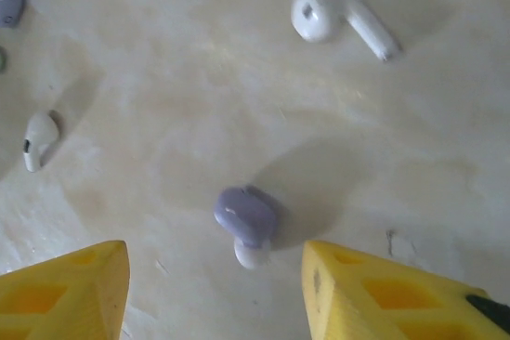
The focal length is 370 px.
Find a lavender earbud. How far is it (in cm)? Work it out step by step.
Location: (242, 214)
Opposite edges: (230, 187), (267, 256)
Apparent size = sqrt((267 - 230)**2 + (256 - 187)**2) = 78 px
Real size ~ 2.6 cm
Depth = focal length * real size / apparent size = 370 * 2.6 / 78 = 12.3 cm
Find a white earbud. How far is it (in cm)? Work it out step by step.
Location: (42, 133)
Opposite edges: (24, 161), (50, 117)
Apparent size = sqrt((50 - 24)**2 + (161 - 117)**2) = 51 px
Real size ~ 2.5 cm
Depth = focal length * real size / apparent size = 370 * 2.5 / 51 = 18.1 cm
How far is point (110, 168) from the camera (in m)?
0.161
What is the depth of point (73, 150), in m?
0.172
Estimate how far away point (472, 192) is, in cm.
9.8
